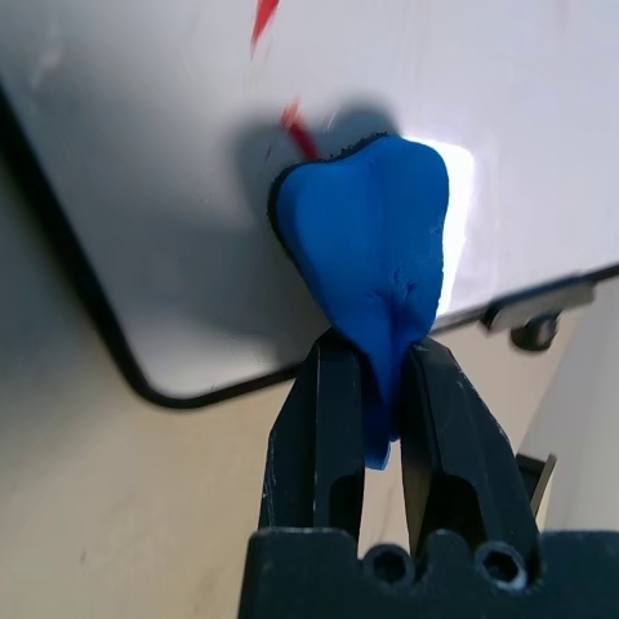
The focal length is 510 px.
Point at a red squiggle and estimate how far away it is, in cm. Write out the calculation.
Position in the image: (289, 121)
Opposite edges: (286, 108), (309, 160)
Size in the image = sqrt((309 - 286)^2 + (160 - 108)^2) = 57 px
Real size ≈ 1.0 cm
Distance from the camera = focal length * real size / size in the image = 510 * 1.0 / 57 = 8.9 cm
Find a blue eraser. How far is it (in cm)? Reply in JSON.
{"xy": [359, 218], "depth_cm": 9.9}
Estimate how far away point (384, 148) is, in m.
0.098
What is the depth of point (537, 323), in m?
0.138
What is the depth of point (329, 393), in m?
0.092
